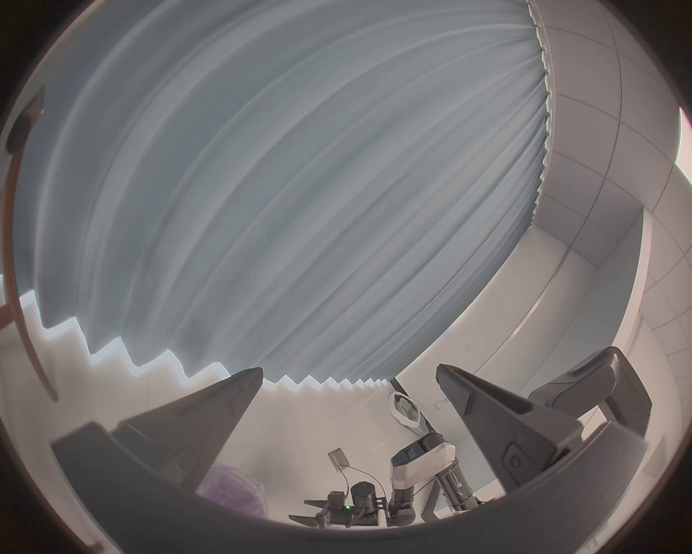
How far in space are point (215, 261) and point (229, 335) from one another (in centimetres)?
26.7

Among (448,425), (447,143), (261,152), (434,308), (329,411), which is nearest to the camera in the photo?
(261,152)

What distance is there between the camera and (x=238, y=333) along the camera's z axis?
1.791ft

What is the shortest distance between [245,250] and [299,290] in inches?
10.09

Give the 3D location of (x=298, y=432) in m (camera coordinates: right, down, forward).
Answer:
(-0.229, 0.750, 0.734)

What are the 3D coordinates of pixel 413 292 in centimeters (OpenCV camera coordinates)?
(38.1, 8.1, 100.5)

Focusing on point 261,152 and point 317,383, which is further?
point 317,383

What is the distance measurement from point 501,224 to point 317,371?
167.6 cm

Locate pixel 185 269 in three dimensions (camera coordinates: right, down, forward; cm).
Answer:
(-41.5, -2.2, 39.3)

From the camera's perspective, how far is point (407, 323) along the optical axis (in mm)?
1212

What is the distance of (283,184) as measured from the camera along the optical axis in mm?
420

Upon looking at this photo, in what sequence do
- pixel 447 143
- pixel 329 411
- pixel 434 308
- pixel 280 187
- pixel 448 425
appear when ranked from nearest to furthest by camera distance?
1. pixel 280 187
2. pixel 447 143
3. pixel 329 411
4. pixel 434 308
5. pixel 448 425

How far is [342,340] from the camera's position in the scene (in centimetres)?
93.6

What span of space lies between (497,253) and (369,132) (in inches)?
68.24

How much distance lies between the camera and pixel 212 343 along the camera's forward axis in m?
0.568

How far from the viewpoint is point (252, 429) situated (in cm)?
60.1

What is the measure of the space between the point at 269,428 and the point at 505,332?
2.296 m

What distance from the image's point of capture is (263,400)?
769 mm

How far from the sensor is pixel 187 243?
362 millimetres

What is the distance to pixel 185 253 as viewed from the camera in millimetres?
365

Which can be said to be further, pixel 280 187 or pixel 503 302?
pixel 503 302

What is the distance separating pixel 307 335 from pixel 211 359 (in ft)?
1.359

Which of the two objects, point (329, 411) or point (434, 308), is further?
point (434, 308)
